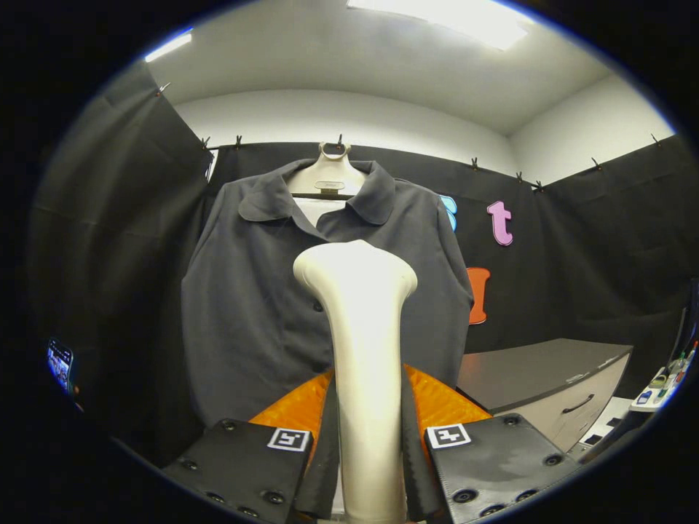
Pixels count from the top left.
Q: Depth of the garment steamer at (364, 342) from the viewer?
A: approximately 11.5 centimetres
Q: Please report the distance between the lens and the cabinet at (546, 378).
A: approximately 26.9 centimetres
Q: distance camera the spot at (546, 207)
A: approximately 120.3 centimetres
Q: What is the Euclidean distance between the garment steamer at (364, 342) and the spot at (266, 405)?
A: approximately 27.3 centimetres
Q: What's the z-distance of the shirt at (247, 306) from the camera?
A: approximately 29.8 centimetres
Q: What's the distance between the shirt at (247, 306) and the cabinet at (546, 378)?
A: approximately 55.1 centimetres
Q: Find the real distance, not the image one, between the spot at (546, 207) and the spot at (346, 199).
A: approximately 167.7 centimetres
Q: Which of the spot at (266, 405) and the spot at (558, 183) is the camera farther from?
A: the spot at (558, 183)
